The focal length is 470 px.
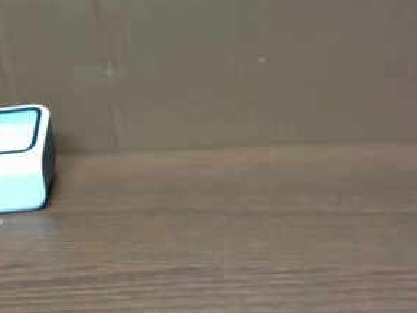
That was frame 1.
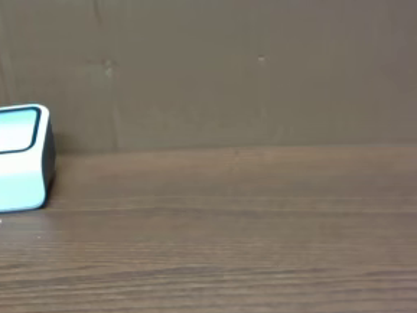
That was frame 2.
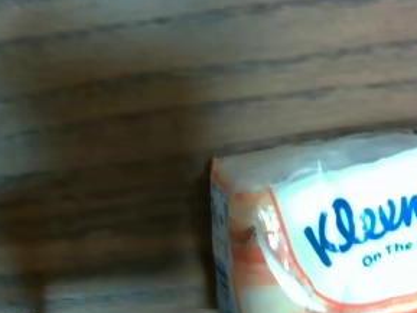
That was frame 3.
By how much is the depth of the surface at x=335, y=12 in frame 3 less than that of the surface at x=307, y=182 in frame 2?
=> 44.1 cm
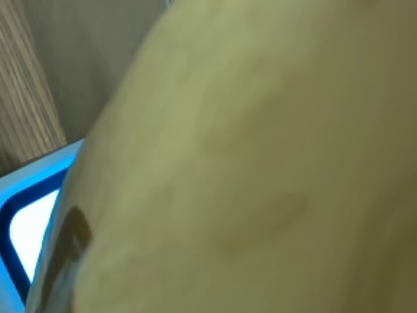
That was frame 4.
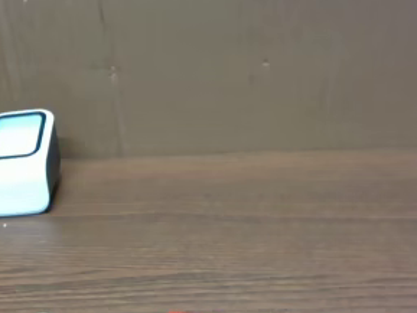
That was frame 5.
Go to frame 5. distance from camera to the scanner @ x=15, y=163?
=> ~49.3 cm
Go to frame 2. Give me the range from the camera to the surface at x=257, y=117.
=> ~62.0 cm
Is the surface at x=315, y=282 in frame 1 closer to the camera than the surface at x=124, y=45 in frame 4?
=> no
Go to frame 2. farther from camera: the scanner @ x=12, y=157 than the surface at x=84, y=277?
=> yes
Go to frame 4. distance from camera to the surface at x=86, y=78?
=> ~30.9 cm
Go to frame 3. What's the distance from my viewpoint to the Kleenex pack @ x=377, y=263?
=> ~8.6 cm
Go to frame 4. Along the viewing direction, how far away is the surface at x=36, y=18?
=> ~31.3 cm
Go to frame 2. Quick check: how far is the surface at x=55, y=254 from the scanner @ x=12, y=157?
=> ~12.9 cm
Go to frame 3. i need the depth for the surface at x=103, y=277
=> ~10.1 cm
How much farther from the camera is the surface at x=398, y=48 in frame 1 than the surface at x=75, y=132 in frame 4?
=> 26.7 cm
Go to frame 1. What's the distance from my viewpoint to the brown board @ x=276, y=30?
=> ~57.5 cm
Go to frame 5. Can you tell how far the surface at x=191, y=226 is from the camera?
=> ~47.5 cm
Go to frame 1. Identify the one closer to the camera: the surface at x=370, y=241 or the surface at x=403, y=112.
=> the surface at x=370, y=241
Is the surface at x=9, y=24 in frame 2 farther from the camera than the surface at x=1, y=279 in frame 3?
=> yes
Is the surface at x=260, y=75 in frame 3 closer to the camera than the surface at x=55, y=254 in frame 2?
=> yes
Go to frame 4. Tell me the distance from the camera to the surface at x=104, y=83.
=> ~30.5 cm
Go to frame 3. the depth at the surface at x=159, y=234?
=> ~10.2 cm
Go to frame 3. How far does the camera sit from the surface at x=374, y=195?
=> ~8.5 cm
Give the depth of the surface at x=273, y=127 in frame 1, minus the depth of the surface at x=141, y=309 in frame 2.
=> 26.4 cm
